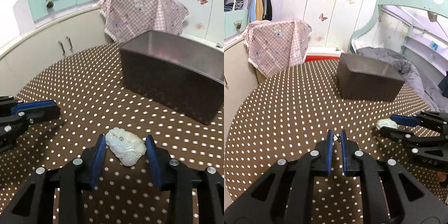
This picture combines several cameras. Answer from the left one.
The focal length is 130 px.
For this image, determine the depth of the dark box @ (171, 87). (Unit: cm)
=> That's 13.3 centimeters.
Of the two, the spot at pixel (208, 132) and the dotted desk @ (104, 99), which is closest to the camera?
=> Pretty sure it's the spot at pixel (208, 132).
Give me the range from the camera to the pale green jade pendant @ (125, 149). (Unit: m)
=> Maybe 0.112 meters.
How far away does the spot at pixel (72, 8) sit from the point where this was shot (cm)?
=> 67.9 centimeters or so.
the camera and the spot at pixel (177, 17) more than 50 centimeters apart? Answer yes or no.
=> Yes.
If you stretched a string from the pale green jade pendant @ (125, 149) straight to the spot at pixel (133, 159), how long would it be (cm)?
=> 1.2 centimeters or so.
